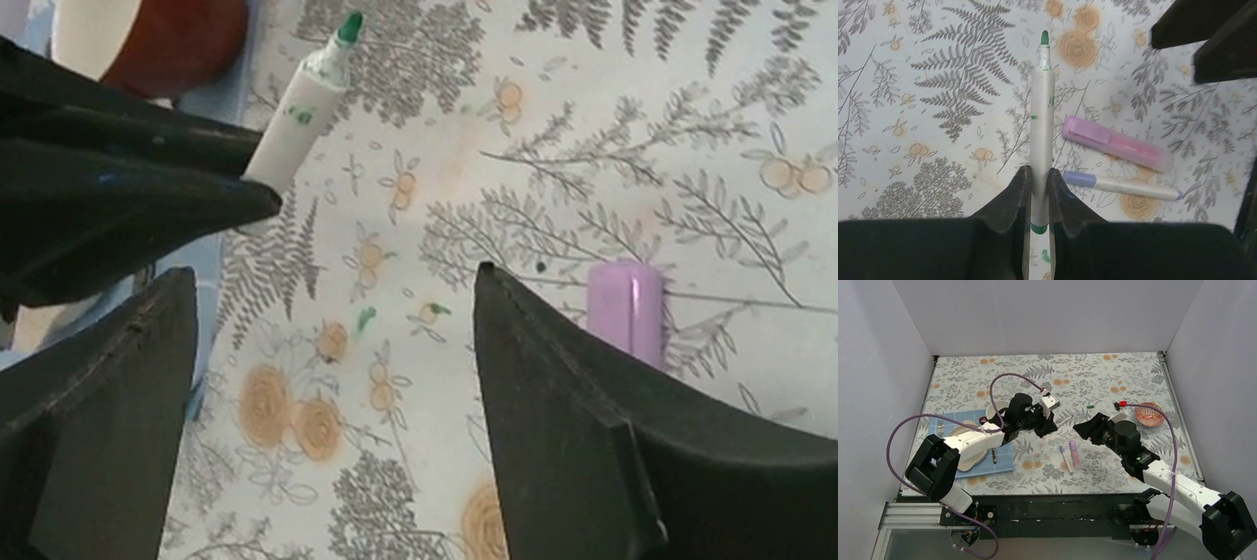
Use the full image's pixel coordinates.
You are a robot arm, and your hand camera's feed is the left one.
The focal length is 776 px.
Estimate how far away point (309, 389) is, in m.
0.359
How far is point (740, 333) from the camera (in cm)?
22.8
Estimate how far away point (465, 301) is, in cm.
30.4
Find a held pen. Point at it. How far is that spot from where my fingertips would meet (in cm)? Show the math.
Where the fingertips would meet: at (335, 288), depth ≈ 14.9 cm
Held pen: at (311, 113), depth ≈ 19.7 cm
Ahead = object depth - fingertip depth = 19.7 - 14.9 = 4.8 cm
Right of the fingertips ≈ -0.7 cm
Down from the fingertips ≈ -3.8 cm
Distance = √(ahead² + right² + down²) = √(4.8² + (-0.7)² + (-3.8)²) = 6.2 cm
